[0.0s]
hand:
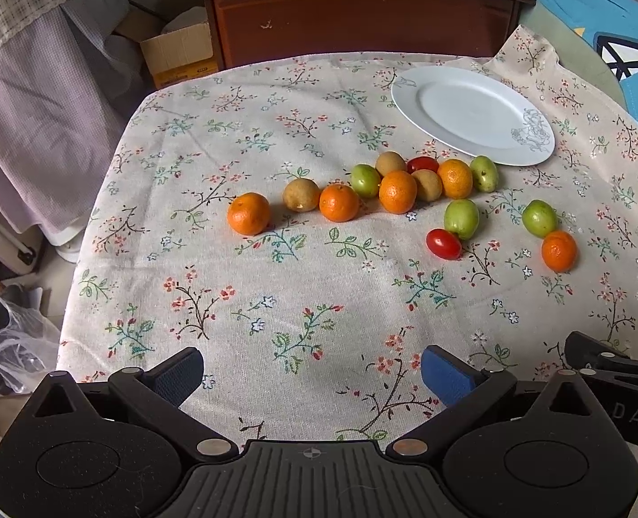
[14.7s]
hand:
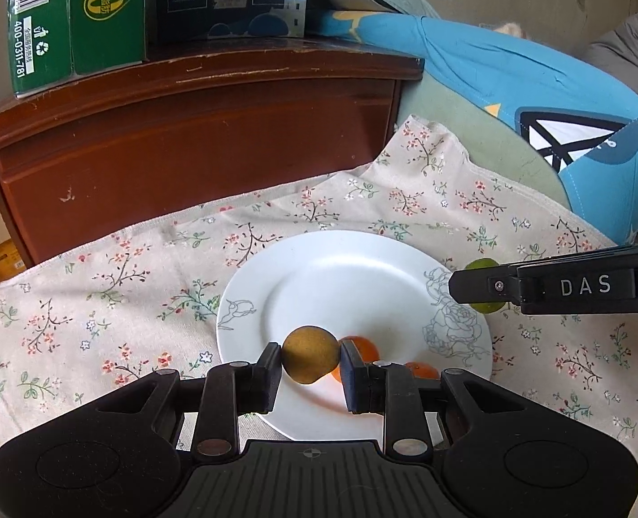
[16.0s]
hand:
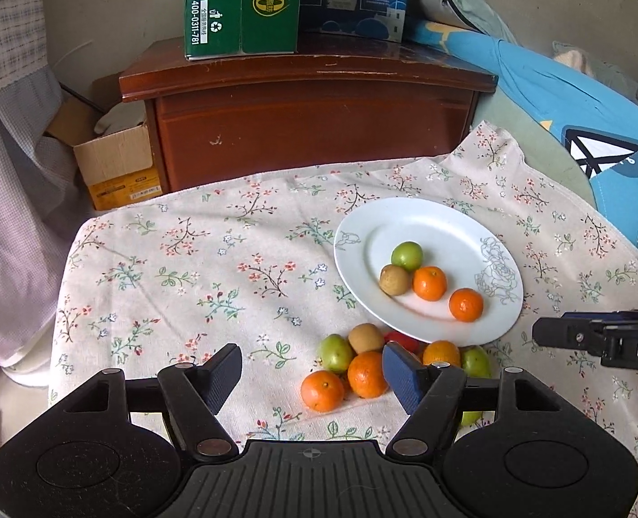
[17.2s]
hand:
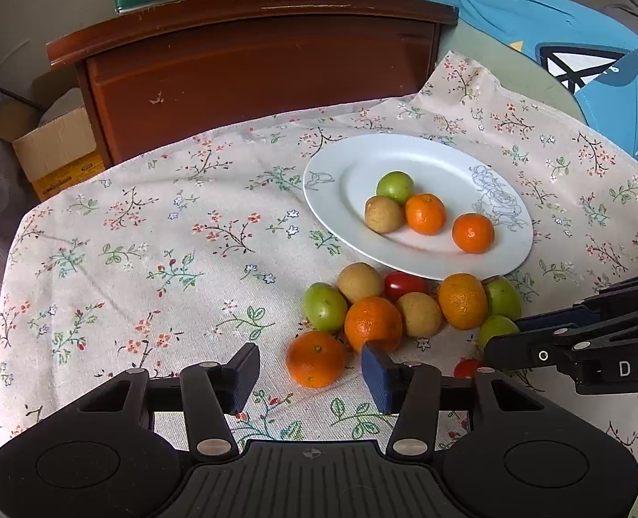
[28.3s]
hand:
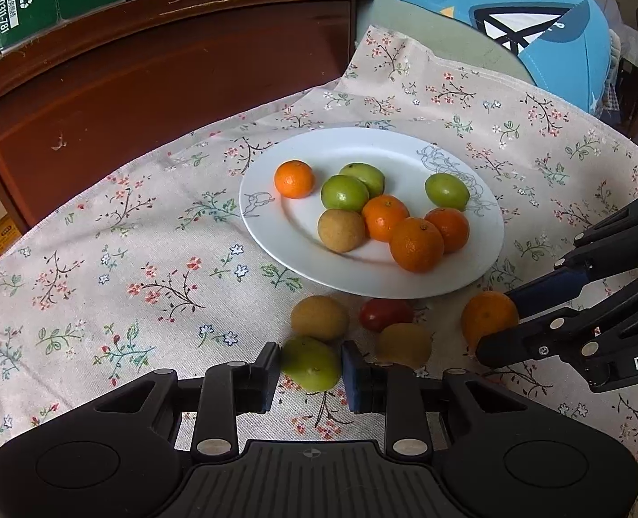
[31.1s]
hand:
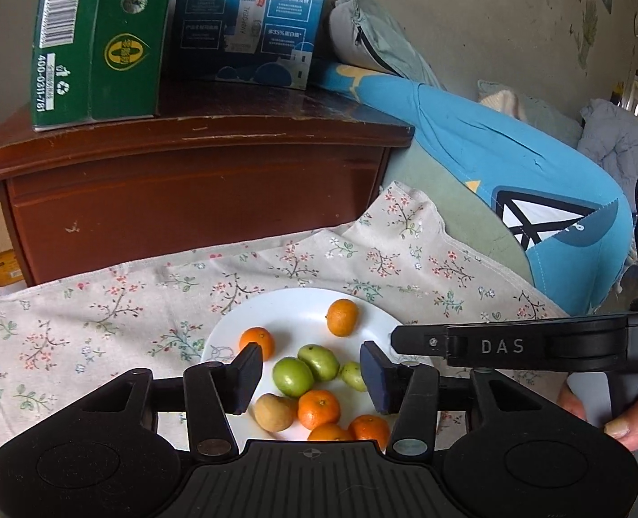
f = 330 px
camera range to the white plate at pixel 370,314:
13.1 in
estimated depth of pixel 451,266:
14.5 in
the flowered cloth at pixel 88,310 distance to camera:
10.5 in
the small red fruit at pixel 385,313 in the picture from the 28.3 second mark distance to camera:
6.8 in
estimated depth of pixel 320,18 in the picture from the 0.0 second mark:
14.0 in
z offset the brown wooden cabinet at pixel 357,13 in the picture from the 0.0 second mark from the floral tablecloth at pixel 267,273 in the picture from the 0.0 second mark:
4.9 in
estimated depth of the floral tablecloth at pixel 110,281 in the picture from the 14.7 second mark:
9.9 in
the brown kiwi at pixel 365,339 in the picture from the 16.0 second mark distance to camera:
9.5 in
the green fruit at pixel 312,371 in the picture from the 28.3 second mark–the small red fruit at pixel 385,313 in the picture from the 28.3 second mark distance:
2.1 in
